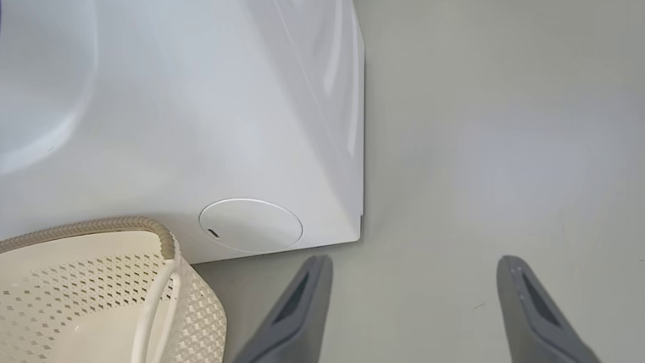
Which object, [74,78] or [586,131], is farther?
[586,131]

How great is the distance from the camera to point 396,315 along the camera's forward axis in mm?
423

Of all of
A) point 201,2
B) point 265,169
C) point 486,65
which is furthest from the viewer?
point 486,65

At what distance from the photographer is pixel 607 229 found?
400 millimetres

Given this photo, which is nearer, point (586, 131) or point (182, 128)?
point (182, 128)

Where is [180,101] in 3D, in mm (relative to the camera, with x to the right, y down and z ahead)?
(-102, -59, 333)

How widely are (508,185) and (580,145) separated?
4.30 inches

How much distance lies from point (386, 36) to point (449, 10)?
0.439 feet

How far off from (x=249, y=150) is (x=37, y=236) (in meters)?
0.267

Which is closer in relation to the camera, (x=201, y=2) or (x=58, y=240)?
(x=201, y=2)

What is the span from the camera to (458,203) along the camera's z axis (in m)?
0.485

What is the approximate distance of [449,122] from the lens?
581mm

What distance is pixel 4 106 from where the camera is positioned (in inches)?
14.72

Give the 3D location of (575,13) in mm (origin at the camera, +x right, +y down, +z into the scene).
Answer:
(429, -291, 655)

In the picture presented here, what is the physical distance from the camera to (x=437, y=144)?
1.835 ft

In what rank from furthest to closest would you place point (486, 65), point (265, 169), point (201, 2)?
1. point (486, 65)
2. point (265, 169)
3. point (201, 2)

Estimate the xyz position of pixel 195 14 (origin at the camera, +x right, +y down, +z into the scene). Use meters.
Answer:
(-0.076, -0.102, 0.277)

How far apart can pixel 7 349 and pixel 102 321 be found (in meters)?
0.092

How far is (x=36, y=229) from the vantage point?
1.590 ft

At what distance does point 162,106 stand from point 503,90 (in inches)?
18.32

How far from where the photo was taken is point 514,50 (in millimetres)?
640

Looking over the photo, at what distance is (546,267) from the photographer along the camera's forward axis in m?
0.397

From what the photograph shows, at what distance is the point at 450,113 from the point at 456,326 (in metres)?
0.321
